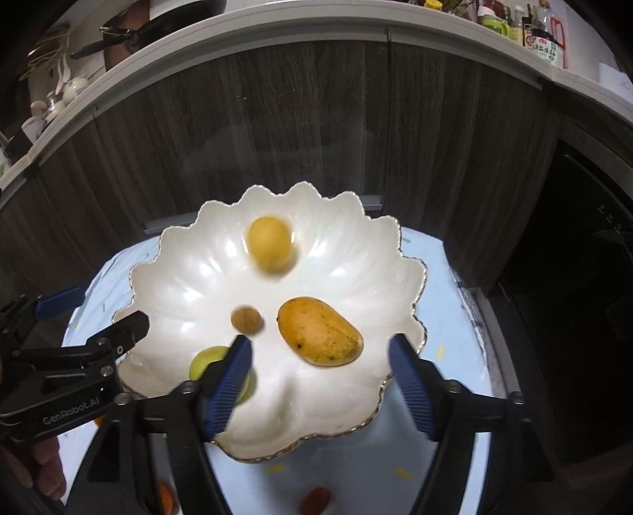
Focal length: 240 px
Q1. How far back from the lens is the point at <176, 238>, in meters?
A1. 0.252 m

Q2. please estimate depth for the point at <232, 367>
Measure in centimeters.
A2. 8.6 cm

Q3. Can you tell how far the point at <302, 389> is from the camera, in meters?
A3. 0.183 m

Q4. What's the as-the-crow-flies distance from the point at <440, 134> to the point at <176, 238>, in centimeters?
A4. 46.0 cm

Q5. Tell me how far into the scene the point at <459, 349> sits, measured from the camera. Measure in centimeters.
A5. 19.1 cm

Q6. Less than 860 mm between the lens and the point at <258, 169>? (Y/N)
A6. Y

